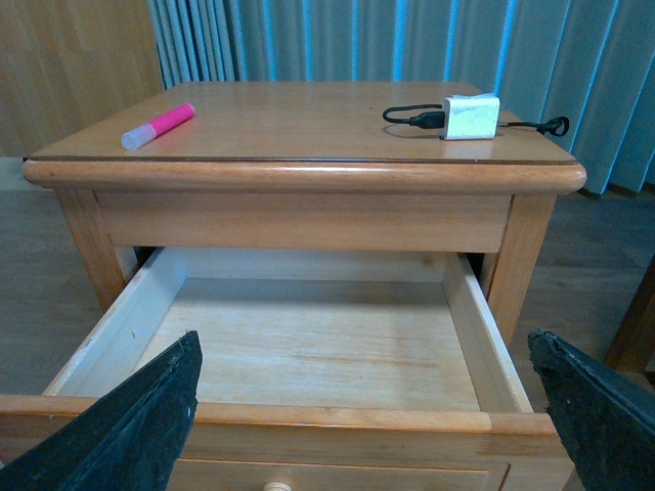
**Across the image, toward the white charger block seen at column 470, row 116, which way does the pink marker seen at column 157, row 125 need to go? Left or right?**
Right.

**are my fingertips left of the drawer seen at column 476, row 326?**
Yes.

**Compared with the drawer seen at column 476, row 326, is the white charger block seen at column 470, row 116 down or up in the picture?**
Up.

